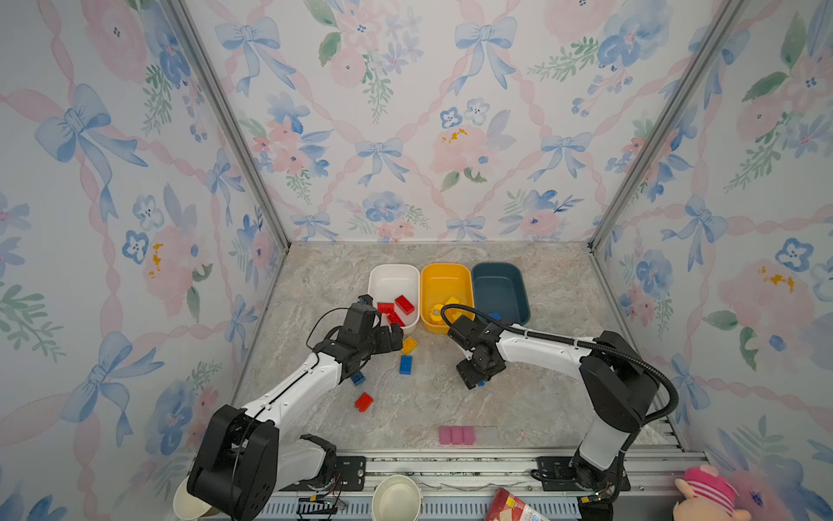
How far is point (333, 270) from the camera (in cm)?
114.9
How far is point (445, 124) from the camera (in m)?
0.93
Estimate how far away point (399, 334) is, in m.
0.80
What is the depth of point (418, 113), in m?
0.91
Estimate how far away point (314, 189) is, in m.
1.08
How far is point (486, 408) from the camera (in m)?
0.86
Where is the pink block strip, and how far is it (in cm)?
(447, 435), 80.5 cm
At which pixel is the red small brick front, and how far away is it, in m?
(364, 401), 0.863 m
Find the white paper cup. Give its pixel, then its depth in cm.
(395, 494), 74.6 cm
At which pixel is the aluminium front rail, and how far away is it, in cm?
(440, 474), 76.9 cm
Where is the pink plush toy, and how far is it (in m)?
(709, 494), 0.674 m
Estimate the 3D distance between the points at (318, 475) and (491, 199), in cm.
93.1
